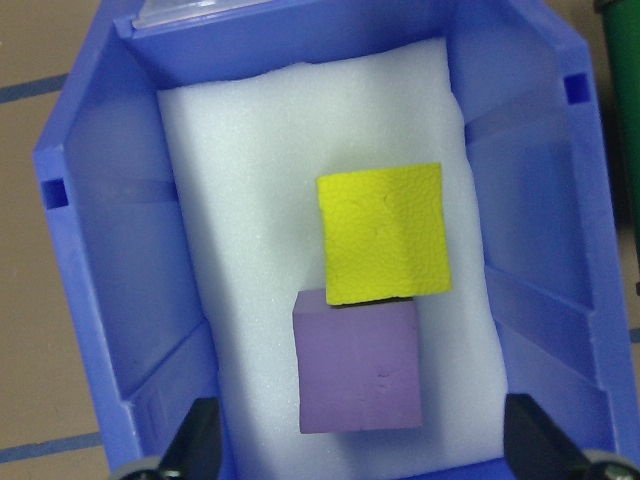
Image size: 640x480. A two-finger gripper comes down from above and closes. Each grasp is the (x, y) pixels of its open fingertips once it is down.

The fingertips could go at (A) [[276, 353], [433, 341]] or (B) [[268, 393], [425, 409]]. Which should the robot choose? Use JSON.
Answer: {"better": "A", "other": "off_balance"}

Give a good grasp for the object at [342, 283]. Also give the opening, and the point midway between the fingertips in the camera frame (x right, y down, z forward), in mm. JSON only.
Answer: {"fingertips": [[283, 309], [451, 298]], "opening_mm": 89, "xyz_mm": [23, 34, 246]}

